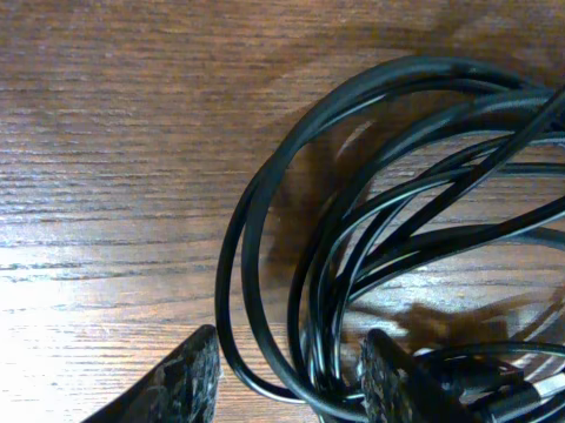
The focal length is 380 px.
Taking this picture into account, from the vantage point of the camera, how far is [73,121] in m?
0.09

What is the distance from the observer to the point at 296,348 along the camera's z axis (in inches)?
4.24

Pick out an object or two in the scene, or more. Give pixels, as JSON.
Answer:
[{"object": "coil", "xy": [452, 223]}]

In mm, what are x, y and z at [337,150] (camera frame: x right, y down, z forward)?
(14, -16, 99)

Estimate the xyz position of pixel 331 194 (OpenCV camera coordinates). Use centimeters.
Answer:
(1.3, -0.5, 10.3)

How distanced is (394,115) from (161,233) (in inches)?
2.71

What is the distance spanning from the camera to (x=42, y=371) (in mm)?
119

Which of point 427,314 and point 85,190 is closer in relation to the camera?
point 85,190

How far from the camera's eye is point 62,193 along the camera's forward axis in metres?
0.10

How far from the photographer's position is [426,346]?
0.409 feet

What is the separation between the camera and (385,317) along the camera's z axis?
0.392 feet

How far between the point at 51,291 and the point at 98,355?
2.5 cm

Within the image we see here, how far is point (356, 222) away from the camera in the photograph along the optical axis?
0.316 ft

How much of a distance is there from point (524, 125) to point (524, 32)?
1.06 inches

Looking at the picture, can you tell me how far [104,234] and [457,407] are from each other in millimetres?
91

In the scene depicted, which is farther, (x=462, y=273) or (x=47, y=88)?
(x=462, y=273)

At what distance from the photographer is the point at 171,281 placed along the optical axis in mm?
110
